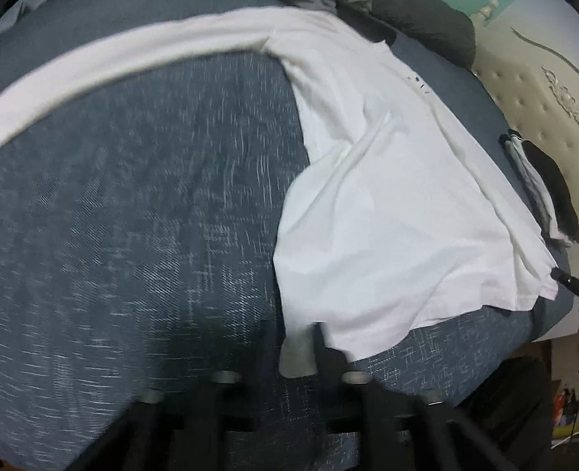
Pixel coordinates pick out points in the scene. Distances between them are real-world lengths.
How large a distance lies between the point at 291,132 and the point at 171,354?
20.5 cm

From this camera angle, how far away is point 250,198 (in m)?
0.180

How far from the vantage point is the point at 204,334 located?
0.430 feet

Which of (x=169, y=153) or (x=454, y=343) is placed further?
(x=454, y=343)

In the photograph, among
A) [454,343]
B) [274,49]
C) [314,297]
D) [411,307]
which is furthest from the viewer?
[274,49]

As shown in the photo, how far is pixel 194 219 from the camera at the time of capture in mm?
157

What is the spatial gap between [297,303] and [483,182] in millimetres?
445

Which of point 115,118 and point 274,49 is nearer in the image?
point 115,118

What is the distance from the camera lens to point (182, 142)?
0.581 ft

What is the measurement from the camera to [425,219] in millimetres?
235

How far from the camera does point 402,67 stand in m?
0.419

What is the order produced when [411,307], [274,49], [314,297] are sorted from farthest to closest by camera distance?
[274,49] → [411,307] → [314,297]

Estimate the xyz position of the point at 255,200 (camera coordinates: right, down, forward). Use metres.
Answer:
(-0.025, -0.026, 0.181)

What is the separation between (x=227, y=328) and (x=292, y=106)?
0.718ft

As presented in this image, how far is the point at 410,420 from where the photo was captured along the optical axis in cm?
5.6

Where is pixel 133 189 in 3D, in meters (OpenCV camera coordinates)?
(-0.107, -0.034, 0.148)

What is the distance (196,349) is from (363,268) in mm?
127

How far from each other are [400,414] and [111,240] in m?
0.171

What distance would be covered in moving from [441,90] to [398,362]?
2.339ft

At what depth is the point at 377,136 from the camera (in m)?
0.266

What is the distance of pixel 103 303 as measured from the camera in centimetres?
11.3

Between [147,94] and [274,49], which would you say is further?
[274,49]

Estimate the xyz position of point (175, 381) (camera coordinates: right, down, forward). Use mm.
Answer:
(-64, 79, 112)
